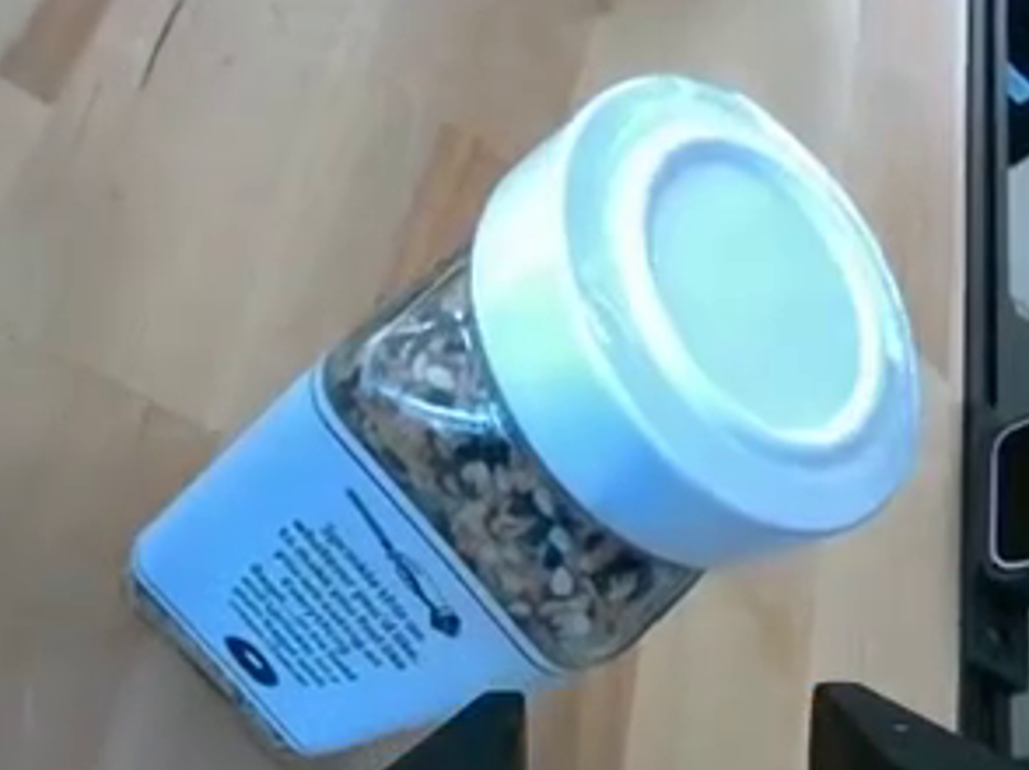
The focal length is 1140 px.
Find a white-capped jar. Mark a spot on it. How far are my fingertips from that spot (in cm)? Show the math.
Where the fingertips would meet: pixel (658, 736), depth ≈ 11.0 cm
White-capped jar: pixel (610, 418), depth ≈ 8.9 cm
Forward = object depth - fingertip depth = 8.9 - 11.0 = -2.1 cm
Right of the fingertips ≈ -0.6 cm
Down from the fingertips ≈ -2.8 cm
Straight-line distance = √(forward² + right² + down²) = √((-2.1)² + (-0.6)² + (-2.8)²) = 3.6 cm
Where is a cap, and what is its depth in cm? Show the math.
Pixel: (680, 285)
Opposite edges: (537, 147), (860, 520)
Size in the image = √((860 - 537)² + (520 - 147)²) = 493 px
Actual size ≈ 4.2 cm
Distance = focal length × actual size / size in the image = 1140 × 4.2 / 493 = 9.7 cm
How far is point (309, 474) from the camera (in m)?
0.116
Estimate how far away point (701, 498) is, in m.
0.092
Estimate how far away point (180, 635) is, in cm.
16.1
